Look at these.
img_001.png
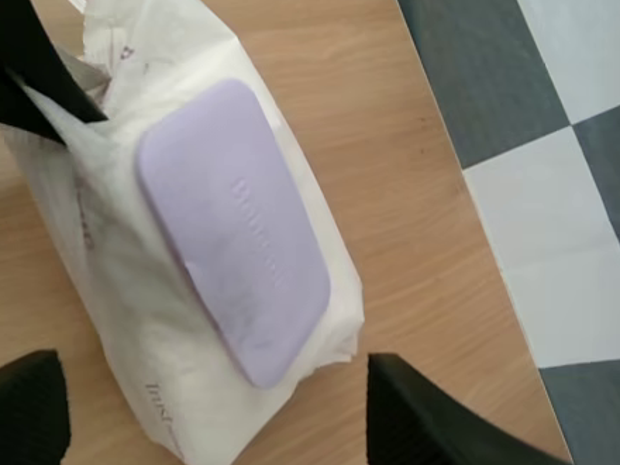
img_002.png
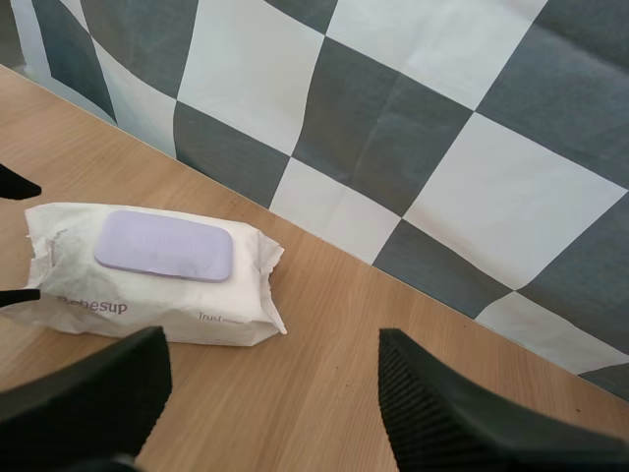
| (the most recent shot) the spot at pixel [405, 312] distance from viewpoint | 18.8 in |
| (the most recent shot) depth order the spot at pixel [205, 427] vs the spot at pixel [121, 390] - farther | the spot at pixel [205, 427] |
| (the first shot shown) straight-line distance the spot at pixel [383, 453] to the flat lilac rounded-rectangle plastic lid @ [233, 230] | 4.3 in |
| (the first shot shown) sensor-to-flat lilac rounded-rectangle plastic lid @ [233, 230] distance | 7.7 in |
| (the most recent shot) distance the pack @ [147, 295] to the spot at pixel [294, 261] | 7.8 in |
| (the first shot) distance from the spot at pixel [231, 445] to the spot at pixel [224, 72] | 5.9 in |
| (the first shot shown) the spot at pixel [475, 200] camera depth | 16.4 in |
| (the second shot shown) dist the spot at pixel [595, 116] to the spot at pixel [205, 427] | 16.6 in |
